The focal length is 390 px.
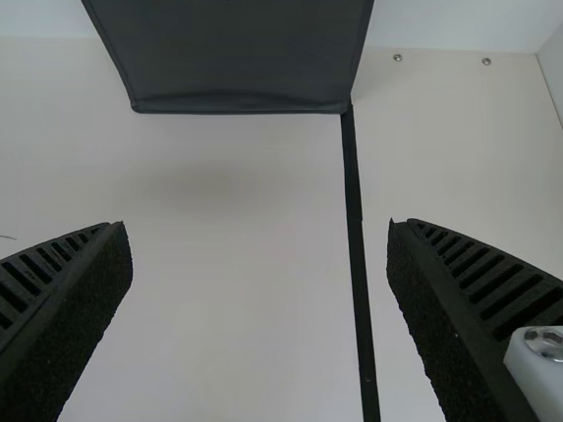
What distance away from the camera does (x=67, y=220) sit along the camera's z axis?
45.7 cm

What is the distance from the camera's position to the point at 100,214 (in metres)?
0.46

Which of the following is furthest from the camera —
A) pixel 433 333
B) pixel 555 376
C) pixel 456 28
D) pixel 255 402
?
pixel 456 28

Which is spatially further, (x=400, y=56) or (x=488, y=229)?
(x=400, y=56)

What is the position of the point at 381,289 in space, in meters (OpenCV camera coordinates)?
(0.113, 0.088, 0.435)

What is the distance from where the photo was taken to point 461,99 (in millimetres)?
553

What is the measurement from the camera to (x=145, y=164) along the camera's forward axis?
1.612ft

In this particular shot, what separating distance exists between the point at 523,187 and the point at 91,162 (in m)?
0.56

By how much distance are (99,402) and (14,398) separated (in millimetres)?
376

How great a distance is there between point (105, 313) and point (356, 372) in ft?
1.15

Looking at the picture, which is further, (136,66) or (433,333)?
(136,66)

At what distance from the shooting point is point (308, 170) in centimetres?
49.5

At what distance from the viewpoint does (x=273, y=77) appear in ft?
1.53

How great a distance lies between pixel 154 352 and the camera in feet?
1.31

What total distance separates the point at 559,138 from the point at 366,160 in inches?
11.14

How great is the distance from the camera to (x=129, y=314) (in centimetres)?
41.4

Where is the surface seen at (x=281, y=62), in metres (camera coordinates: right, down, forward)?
(0.000, -0.172, 0.443)

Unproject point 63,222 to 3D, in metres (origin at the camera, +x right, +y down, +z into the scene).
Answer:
(-0.257, 0.013, 0.456)

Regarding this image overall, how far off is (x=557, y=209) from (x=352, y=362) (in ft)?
1.09

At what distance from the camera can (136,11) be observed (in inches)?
14.98

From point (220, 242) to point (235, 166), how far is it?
0.10 m

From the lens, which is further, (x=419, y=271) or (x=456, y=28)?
(x=456, y=28)

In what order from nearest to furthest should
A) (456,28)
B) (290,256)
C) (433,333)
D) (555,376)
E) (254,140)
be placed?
(555,376) < (433,333) < (290,256) < (254,140) < (456,28)
